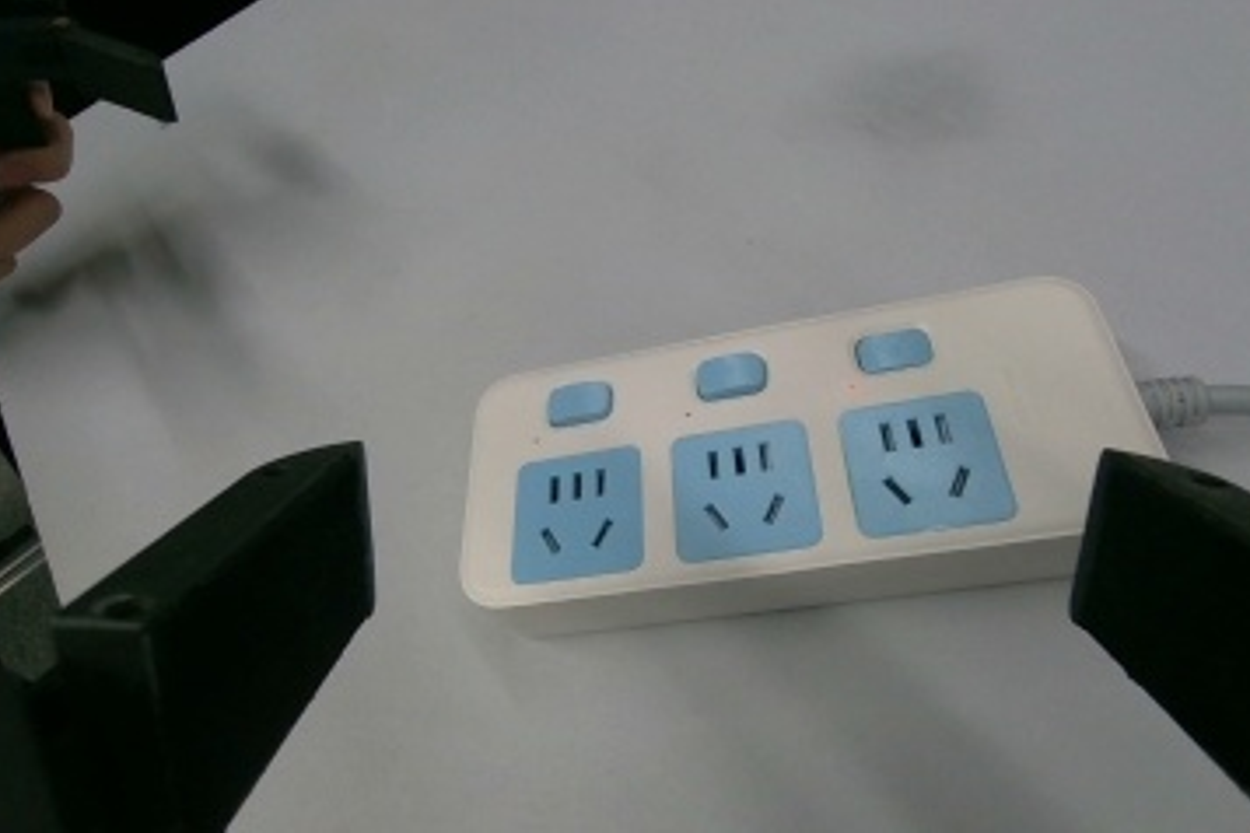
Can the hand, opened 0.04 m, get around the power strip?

No.

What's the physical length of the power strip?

Approximately 0.164 m.

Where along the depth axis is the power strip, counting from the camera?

Approximately 0.182 m.

